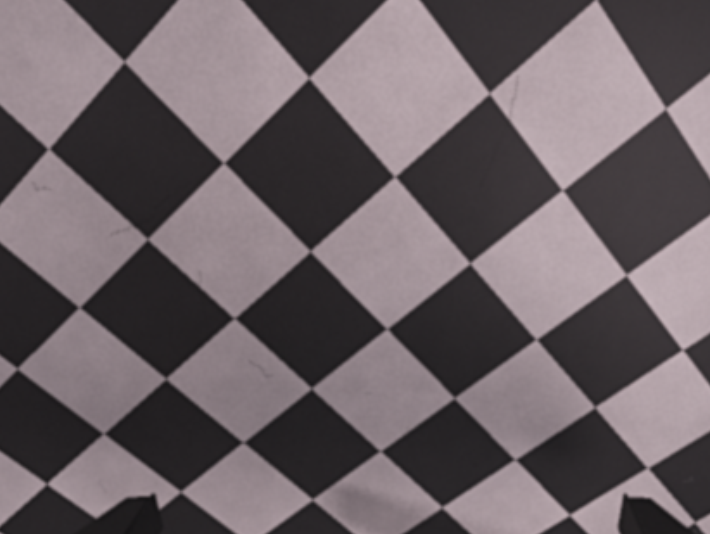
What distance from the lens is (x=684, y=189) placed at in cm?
12.2

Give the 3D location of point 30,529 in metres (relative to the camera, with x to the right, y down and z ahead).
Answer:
(-0.093, 0.076, 0.177)

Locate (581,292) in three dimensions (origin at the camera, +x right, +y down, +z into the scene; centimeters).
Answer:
(5.3, 0.6, 13.3)

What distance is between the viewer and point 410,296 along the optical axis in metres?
0.138

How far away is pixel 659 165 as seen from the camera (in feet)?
0.399

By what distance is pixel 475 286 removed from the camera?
0.445 ft

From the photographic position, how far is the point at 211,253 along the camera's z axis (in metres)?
0.141

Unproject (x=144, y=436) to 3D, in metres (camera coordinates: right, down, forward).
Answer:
(-0.055, 0.045, 0.161)

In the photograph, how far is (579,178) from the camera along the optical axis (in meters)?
0.125

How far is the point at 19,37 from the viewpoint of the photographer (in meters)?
0.130

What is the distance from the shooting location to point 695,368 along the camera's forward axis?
0.136 metres

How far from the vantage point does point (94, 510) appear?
0.172m
